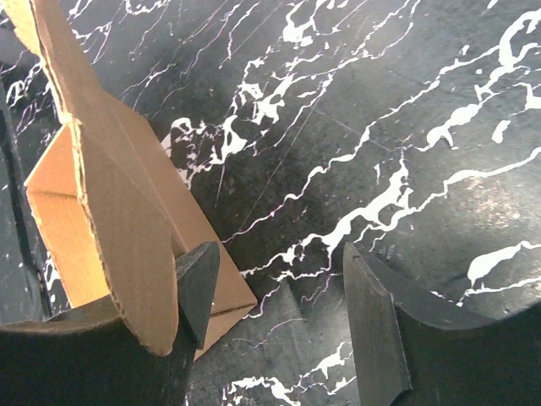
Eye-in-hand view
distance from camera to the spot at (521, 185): 0.16 metres
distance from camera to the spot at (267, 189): 0.24 metres
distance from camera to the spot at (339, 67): 0.22 metres
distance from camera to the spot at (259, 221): 0.24 metres
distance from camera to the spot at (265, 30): 0.25 metres
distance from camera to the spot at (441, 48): 0.19 metres
